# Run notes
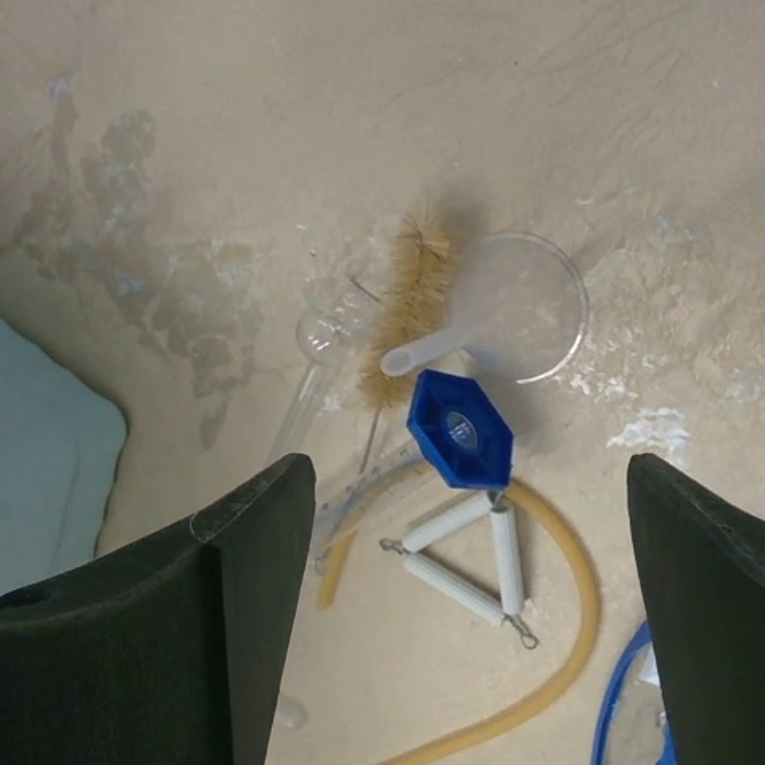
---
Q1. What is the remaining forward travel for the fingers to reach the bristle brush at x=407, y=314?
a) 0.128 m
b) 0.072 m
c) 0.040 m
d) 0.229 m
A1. a

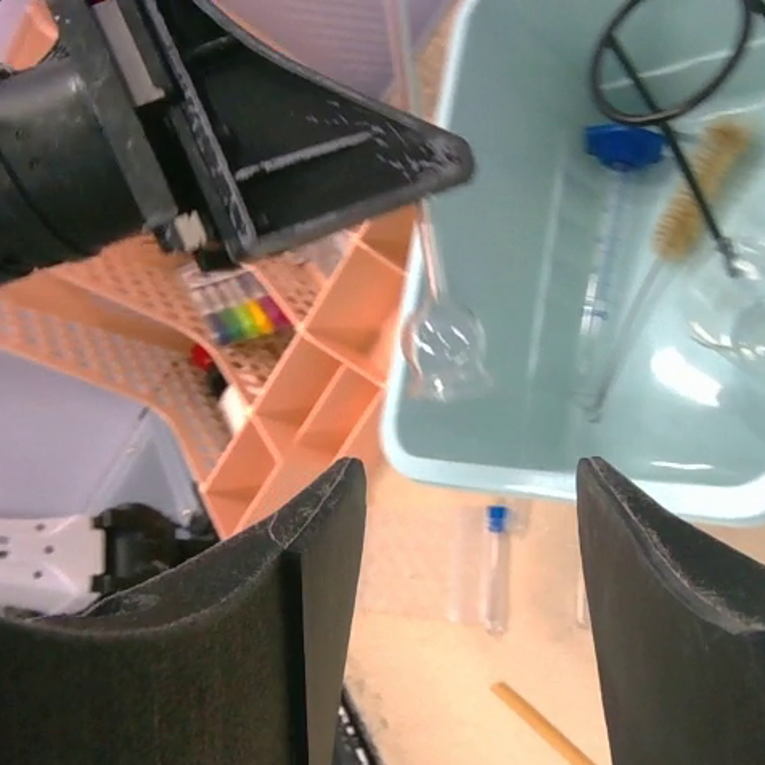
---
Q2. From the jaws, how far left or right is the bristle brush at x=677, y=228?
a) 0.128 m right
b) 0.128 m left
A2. a

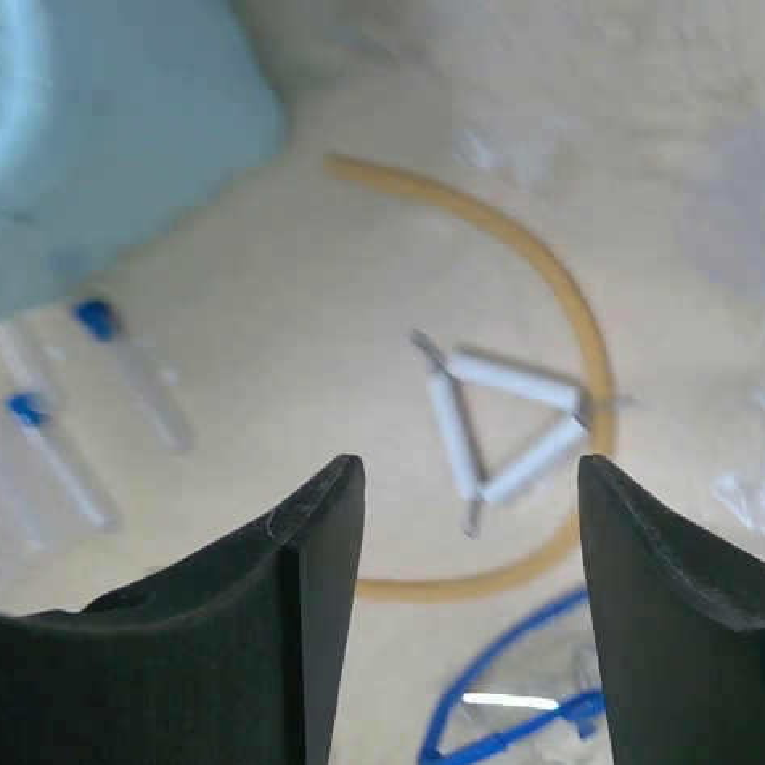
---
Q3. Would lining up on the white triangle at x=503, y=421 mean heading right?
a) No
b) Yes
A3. b

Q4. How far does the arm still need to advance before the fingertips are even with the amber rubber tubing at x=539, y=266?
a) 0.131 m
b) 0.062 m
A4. a

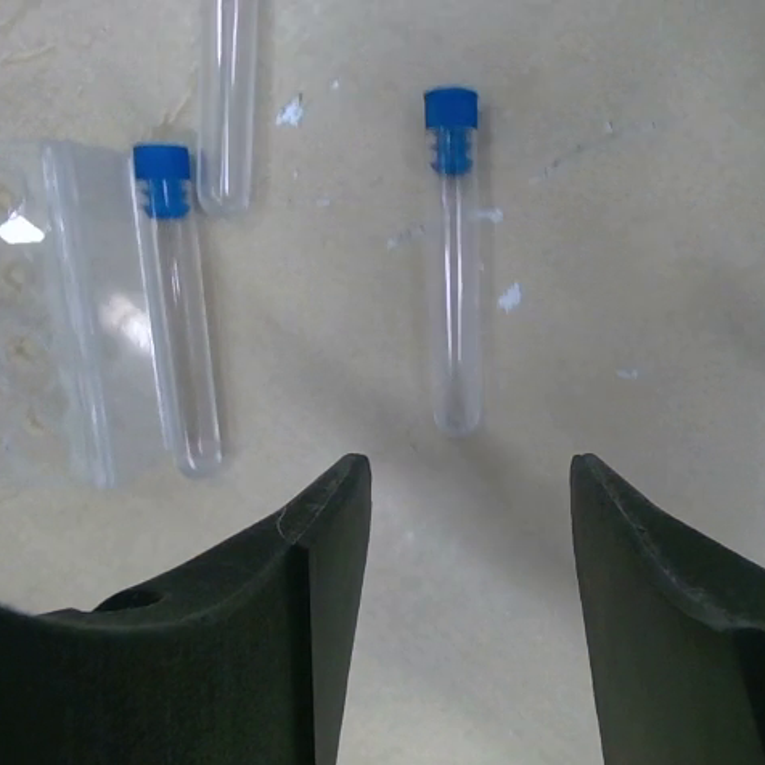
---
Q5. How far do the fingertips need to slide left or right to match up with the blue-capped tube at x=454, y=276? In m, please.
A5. 0.004 m left

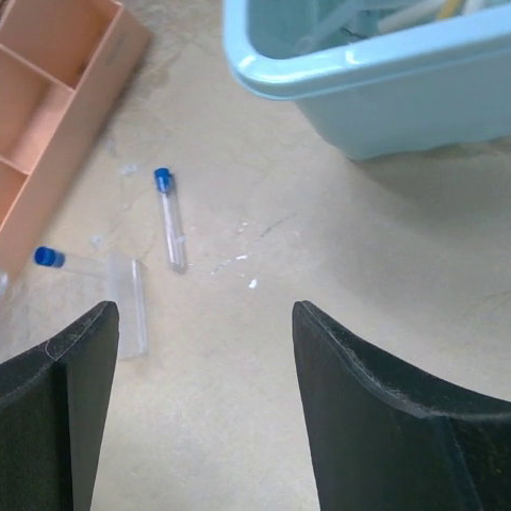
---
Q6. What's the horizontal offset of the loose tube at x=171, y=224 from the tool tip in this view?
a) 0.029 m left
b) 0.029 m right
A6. a

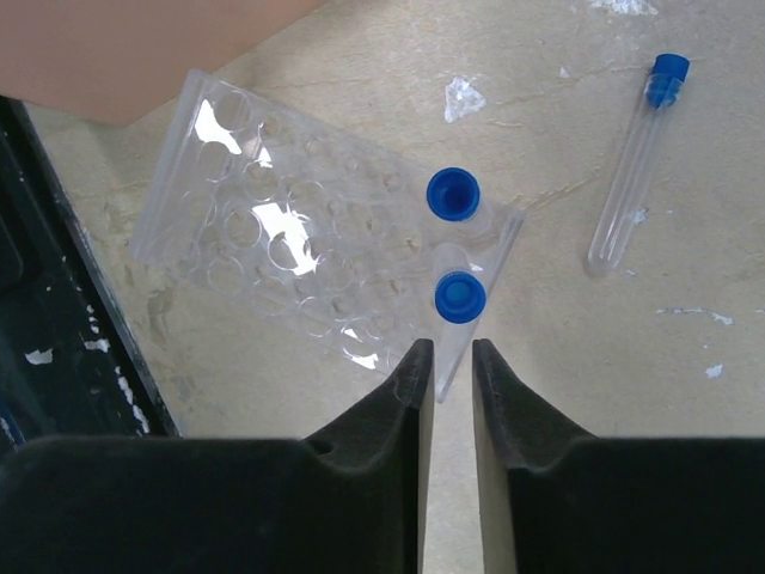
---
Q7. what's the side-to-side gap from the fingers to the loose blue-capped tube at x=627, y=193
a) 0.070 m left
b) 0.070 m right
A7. b

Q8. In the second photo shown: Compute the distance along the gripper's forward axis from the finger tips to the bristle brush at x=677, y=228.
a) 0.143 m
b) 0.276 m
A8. b

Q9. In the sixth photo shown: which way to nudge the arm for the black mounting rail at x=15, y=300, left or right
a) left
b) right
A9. a

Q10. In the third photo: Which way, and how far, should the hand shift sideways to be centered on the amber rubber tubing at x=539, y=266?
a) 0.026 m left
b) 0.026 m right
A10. b

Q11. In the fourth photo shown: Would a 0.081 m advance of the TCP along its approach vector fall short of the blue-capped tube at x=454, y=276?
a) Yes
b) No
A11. b

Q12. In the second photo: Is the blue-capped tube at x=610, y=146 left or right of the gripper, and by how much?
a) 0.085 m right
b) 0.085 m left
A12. a

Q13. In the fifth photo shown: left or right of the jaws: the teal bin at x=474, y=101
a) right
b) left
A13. a

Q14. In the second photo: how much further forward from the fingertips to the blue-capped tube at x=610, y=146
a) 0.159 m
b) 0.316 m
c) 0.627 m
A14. b

